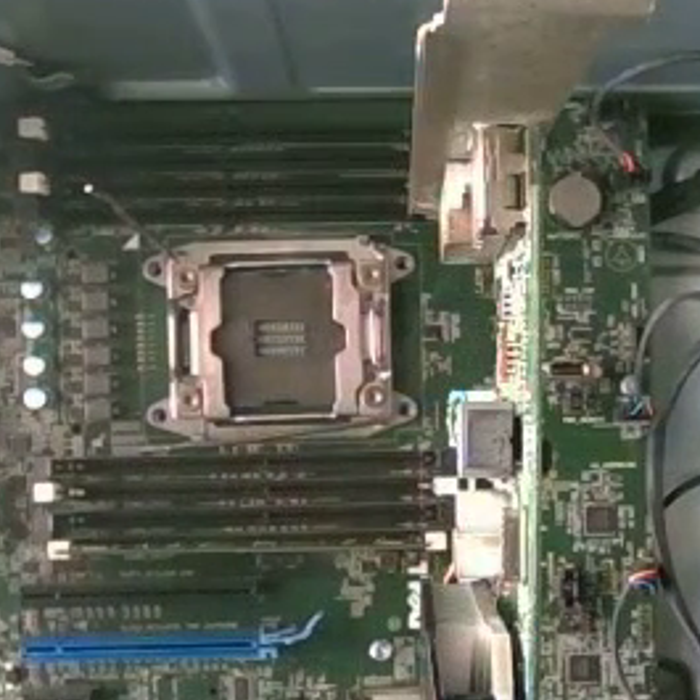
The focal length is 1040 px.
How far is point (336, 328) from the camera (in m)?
0.398
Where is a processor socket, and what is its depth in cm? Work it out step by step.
Pixel: (278, 320)
Opposite edges: (171, 341), (390, 337)
Size in the image = √((390 − 171)² + (341 − 337)²) = 219 px
Actual size ≈ 8.3 cm
Distance = focal length × actual size / size in the image = 1040 × 8.3 / 219 = 39.4 cm
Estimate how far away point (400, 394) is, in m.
0.401
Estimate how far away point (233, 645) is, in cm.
39.5
